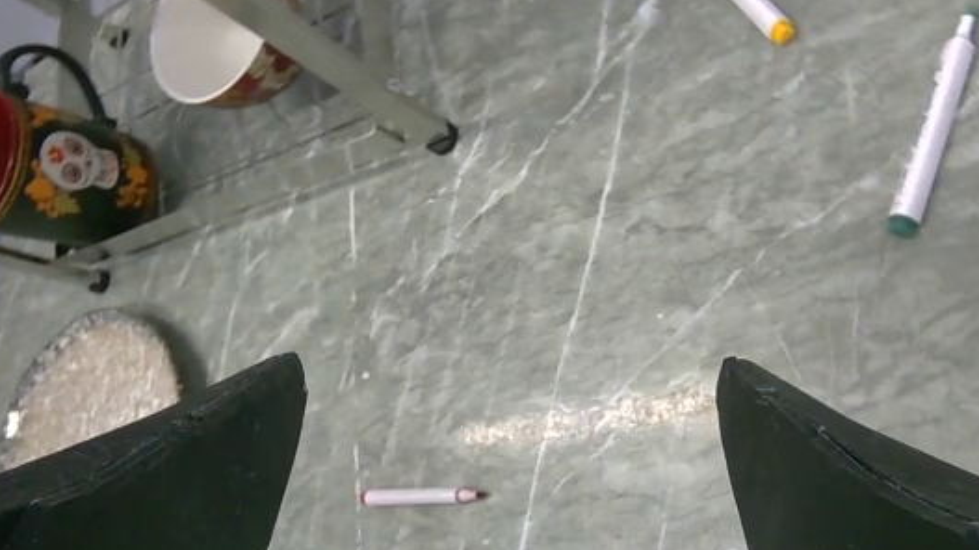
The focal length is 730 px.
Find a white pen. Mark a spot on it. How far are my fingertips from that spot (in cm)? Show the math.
Where the fingertips would meet: at (506, 378), depth ≈ 14.9 cm
White pen: at (909, 209), depth ≈ 32.1 cm
Ahead = object depth - fingertip depth = 32.1 - 14.9 = 17.2 cm
Right of the fingertips ≈ 17.2 cm
Down from the fingertips ≈ -5.3 cm
Total distance = √(ahead² + right² + down²) = √(17.2² + 17.2² + (-5.3)²) = 24.9 cm
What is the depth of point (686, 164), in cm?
39.2
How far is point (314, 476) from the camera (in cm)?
47.6
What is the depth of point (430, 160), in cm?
48.6
